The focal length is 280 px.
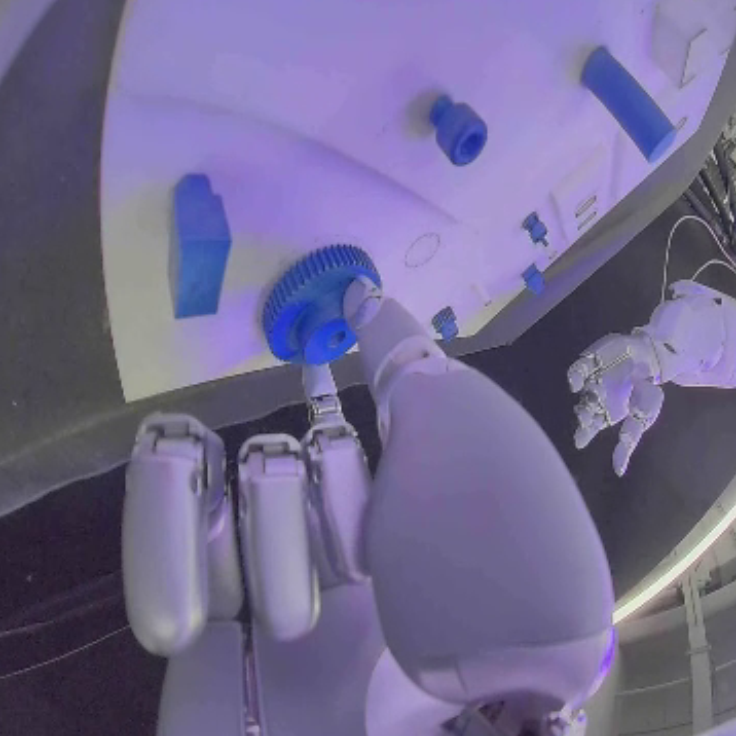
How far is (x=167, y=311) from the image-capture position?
0.293 ft

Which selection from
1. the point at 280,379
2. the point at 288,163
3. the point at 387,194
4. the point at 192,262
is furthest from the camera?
the point at 280,379

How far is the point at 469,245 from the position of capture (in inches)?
6.89

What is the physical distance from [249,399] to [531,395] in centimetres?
90.1

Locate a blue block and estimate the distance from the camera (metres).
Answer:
(198,241), 0.052 metres

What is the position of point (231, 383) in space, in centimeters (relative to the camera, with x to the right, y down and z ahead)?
(-8.7, 0.6, 16.5)

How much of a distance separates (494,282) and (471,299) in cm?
2.8

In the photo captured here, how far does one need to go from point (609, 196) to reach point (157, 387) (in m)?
0.38

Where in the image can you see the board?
[323,64]

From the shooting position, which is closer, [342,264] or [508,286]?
[342,264]

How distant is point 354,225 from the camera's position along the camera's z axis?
0.367ft

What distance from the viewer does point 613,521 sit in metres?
0.74

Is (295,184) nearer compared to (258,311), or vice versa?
(295,184)

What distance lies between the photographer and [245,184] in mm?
72

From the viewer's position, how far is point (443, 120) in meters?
0.06

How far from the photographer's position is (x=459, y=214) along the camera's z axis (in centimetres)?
12.9

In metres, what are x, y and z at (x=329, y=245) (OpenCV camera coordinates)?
(-0.016, -0.042, 0.114)

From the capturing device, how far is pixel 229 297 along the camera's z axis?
0.10 m

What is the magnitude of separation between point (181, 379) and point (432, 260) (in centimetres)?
15.1
